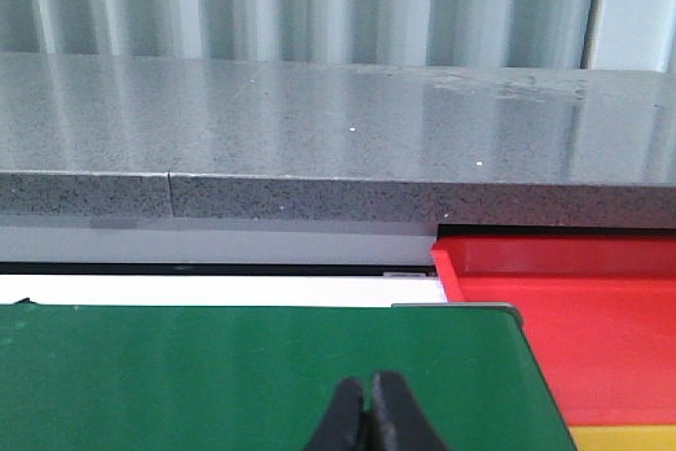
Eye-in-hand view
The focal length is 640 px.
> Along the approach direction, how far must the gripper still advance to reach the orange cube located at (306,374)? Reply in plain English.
This photo doesn't show any orange cube.
> Where in the image can you see a red tray?
(654,331)
